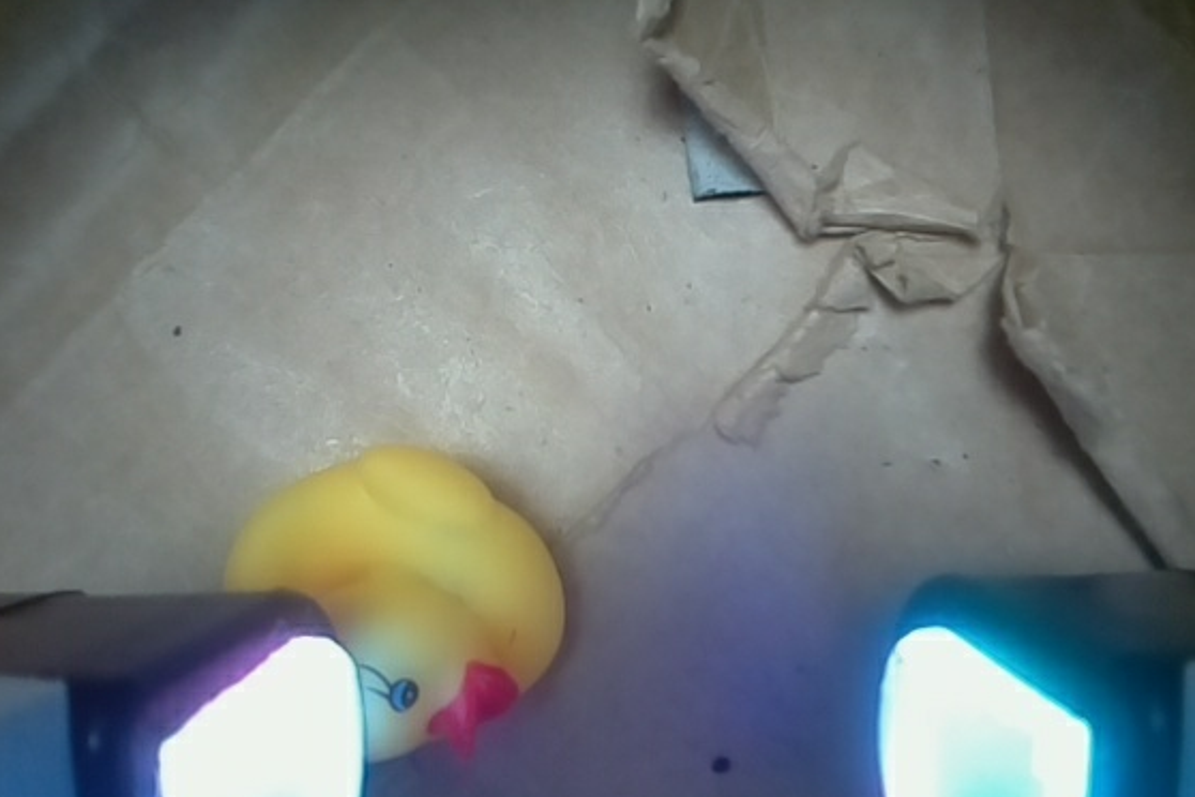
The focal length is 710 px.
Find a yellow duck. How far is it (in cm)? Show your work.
Position in the image: (435, 585)
Edge pixels: (311, 476), (506, 709)
Size in the image = √((506 - 311)² + (709 - 476)²) = 304 px
Physical size ≈ 3.4 cm
Distance = focal length × physical size / size in the image = 710 × 3.4 / 304 = 7.9 cm
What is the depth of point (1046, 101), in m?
0.09
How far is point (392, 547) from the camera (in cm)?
7.5
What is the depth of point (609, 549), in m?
0.09
